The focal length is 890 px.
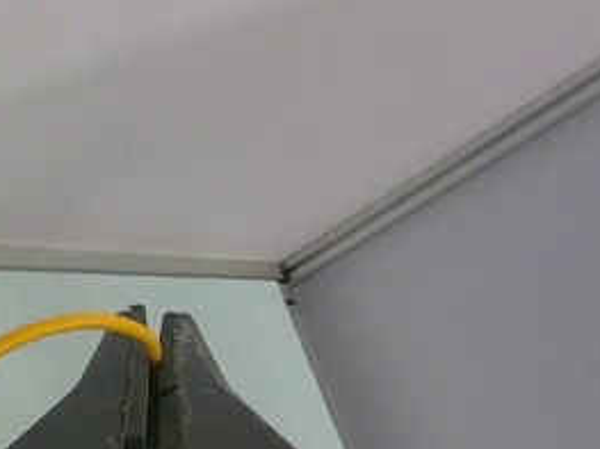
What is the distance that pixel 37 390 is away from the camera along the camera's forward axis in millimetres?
732

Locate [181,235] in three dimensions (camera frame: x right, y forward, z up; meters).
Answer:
(-0.130, 0.959, -0.012)

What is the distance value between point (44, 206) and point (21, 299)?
86 mm

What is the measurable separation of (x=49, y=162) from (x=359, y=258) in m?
0.528

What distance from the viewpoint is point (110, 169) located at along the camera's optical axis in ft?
2.494

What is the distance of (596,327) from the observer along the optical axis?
99.0 centimetres

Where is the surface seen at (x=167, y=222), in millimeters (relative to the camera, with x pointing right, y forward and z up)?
(-137, 912, 2)

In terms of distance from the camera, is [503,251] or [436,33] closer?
[436,33]

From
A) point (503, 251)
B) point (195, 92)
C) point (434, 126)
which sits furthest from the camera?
point (503, 251)

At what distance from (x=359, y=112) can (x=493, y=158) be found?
0.247 m

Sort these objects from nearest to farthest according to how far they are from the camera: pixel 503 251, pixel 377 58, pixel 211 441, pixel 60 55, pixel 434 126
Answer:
pixel 211 441
pixel 60 55
pixel 377 58
pixel 434 126
pixel 503 251

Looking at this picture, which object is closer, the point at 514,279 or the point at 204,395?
the point at 204,395

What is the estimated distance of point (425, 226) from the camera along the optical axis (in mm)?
1101

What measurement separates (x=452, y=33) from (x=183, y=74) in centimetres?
25.4

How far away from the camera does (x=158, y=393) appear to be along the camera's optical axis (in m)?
0.104

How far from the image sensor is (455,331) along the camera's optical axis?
1.071m

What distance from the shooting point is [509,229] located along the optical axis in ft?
3.431

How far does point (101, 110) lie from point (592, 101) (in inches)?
22.43

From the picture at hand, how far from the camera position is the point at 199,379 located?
0.359ft

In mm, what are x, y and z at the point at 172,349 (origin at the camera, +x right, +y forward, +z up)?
(-18, 121, -17)

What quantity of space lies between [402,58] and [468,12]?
0.215 feet

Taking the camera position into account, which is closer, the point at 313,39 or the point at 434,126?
the point at 313,39

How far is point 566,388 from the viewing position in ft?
3.284
